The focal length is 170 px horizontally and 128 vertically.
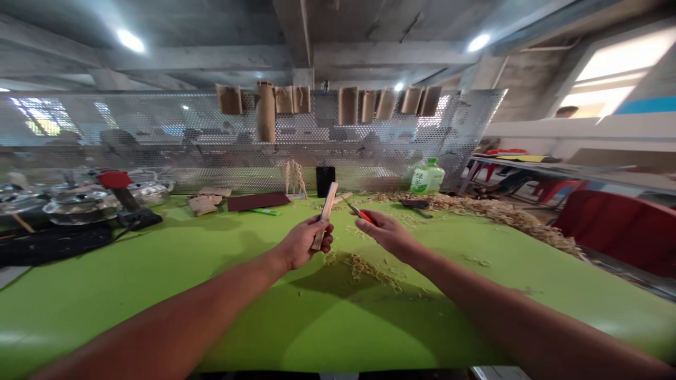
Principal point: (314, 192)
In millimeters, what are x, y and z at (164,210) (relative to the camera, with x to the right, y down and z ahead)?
(-556, 89, 622)

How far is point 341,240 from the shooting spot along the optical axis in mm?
427

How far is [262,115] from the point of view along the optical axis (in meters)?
0.547

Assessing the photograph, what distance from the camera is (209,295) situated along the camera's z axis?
0.223 meters

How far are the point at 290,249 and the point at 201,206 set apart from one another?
0.487 m

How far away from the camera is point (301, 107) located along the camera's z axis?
56.5 centimetres

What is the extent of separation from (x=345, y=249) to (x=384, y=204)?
337 mm

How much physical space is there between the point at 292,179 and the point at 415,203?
484mm

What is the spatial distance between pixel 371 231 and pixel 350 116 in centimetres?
53.6

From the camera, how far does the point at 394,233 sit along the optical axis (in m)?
0.272

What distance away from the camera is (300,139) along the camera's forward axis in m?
4.795

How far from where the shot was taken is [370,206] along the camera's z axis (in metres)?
0.632

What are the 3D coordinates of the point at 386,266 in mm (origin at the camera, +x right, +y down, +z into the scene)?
(148, 199, 342)

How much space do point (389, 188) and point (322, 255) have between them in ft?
1.909

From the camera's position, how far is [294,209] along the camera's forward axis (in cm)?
61.1

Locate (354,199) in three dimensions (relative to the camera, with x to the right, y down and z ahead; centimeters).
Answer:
(16.6, 3.8, 68.7)

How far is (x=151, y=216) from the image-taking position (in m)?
0.523
